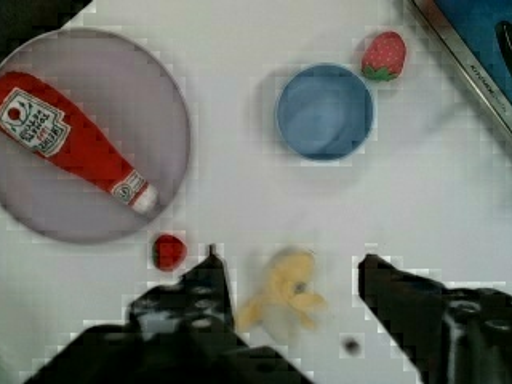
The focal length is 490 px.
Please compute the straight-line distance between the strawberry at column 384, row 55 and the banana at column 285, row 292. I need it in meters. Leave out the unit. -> 0.299
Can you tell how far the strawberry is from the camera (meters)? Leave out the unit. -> 0.564
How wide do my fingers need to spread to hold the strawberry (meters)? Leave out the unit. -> 0.047
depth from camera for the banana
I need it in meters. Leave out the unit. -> 0.595
